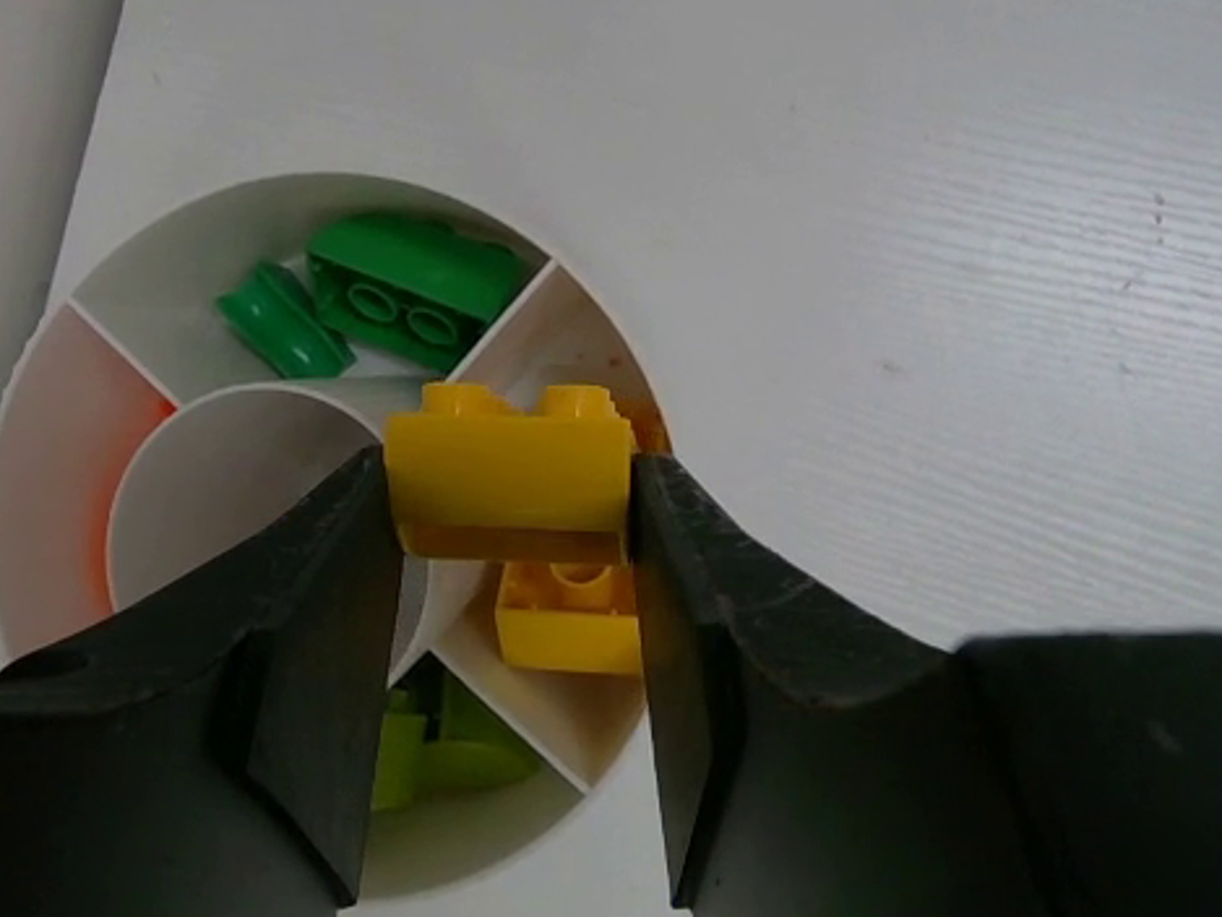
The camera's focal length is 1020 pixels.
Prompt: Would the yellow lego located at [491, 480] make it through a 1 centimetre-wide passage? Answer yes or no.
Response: no

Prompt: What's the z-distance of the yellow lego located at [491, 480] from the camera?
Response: 132 millimetres

